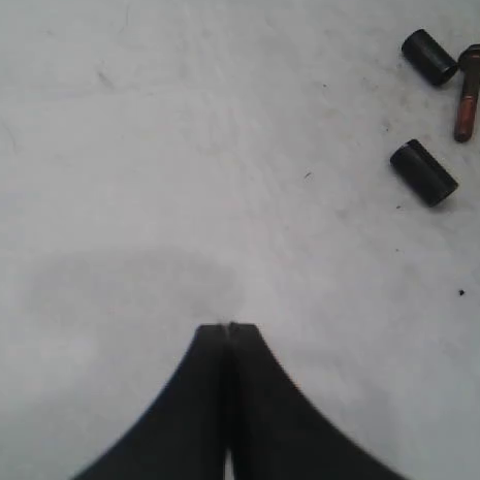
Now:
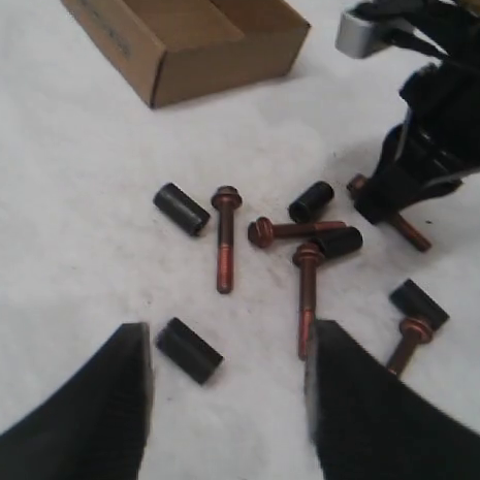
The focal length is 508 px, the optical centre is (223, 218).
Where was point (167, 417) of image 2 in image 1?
[396, 221]
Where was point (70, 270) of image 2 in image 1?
[320, 87]
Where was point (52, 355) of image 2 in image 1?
[301, 146]
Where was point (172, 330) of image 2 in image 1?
[411, 149]
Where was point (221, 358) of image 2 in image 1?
[456, 185]
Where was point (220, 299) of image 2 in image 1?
[454, 145]
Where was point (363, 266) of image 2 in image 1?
out of view
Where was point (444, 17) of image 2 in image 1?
moved
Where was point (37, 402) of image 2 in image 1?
[287, 176]
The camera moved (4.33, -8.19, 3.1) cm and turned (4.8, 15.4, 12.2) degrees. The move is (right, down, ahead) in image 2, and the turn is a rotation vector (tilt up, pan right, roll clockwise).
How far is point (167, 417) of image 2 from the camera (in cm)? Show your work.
Match in image 1: (396, 221)
Lens distortion: small
Corrected for the turn = (396, 221) rotated by (-4.8, -15.4, -12.2) degrees = (256, 242)
Parallax in y = 242 - 417 = -175 px
Pixels from centre = 242 - 218 = 24 px
Depth = (focal length · move down - pixels from centre · move ahead) / parallax = (508 · (-8.19) - 24 · 3.1) / (-175) = (-4160.52 - 74.4) / (-175) = -4234.92 / (-175) = 24.2 cm
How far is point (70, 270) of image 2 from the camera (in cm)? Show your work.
Match in image 1: (320, 87)
Lens distortion: small
Corrected for the turn = (320, 87) rotated by (-4.8, -15.4, -12.2) degrees = (158, 130)
Parallax in y = 130 - 270 = -140 px
Pixels from centre = 130 - 218 = -88 px
Depth = (focal length · move down - pixels from centre · move ahead) / parallax = (508 · (-8.19) - (-88) · 3.1) / (-140) = (-4160.52 - (-272.8)) / (-140) = -3887.72 / (-140) = 27.8 cm
